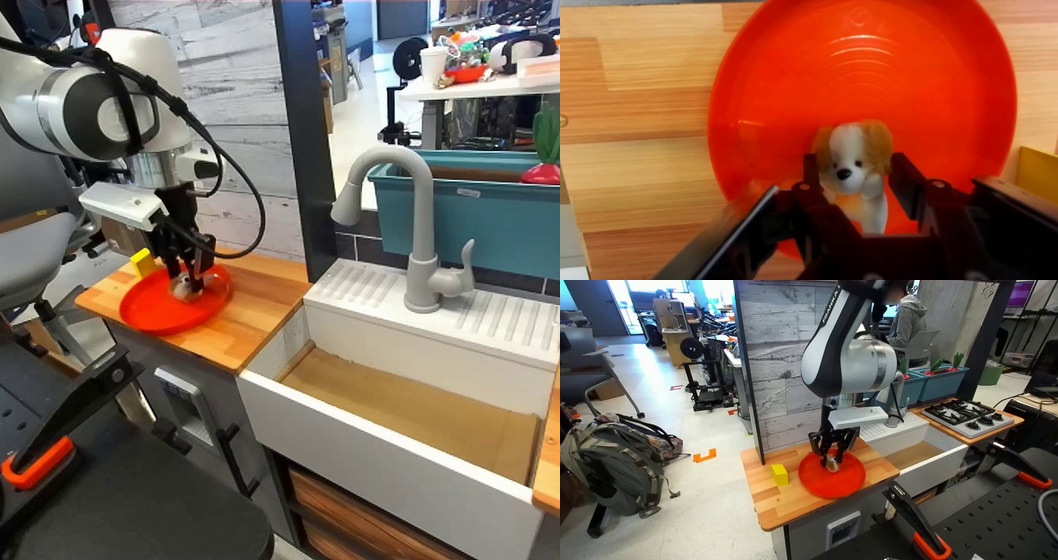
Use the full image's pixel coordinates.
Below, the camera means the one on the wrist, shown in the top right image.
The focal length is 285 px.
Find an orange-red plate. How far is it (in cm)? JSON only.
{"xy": [863, 93], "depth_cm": 18.2}
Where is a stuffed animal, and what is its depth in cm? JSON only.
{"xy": [848, 155], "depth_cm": 16.5}
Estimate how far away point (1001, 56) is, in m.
0.165
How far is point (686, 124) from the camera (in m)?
0.180
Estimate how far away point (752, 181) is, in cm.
18.3
